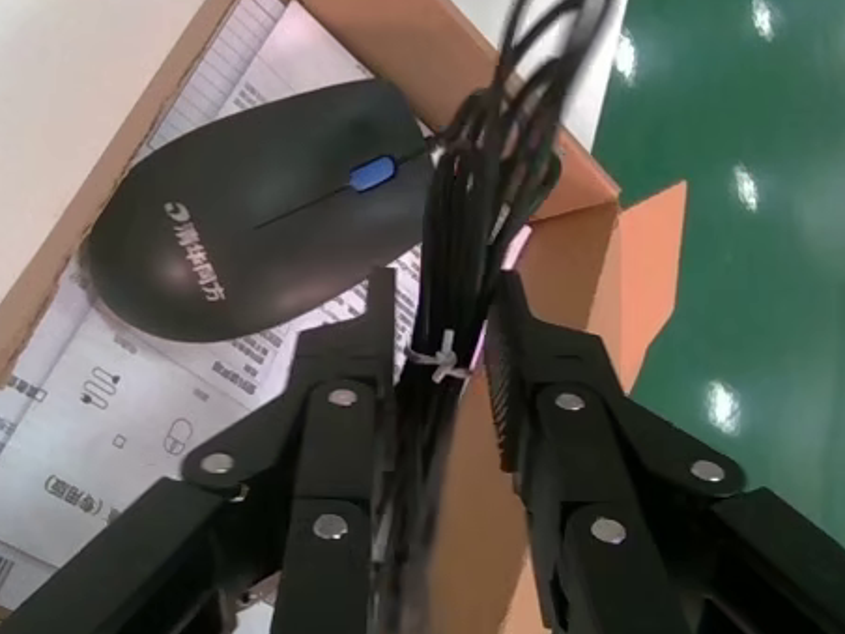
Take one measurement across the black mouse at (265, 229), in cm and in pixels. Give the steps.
Physical span ≈ 5.9 cm
Edge pixels: (220, 120), (301, 313)
Span in pixels = √((301 - 220)² + (313 - 120)²) = 209 px
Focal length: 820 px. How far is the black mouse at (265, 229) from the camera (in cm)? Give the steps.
Distance = focal length · physical span / span in pixels = 820 · 5.9 / 209 = 23.1 cm
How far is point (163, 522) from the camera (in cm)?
8.9
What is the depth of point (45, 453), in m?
0.223
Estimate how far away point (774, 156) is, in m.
2.121
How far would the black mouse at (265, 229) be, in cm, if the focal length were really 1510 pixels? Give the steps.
Distance = focal length · physical span / span in pixels = 1510 · 5.9 / 209 = 42.6 cm
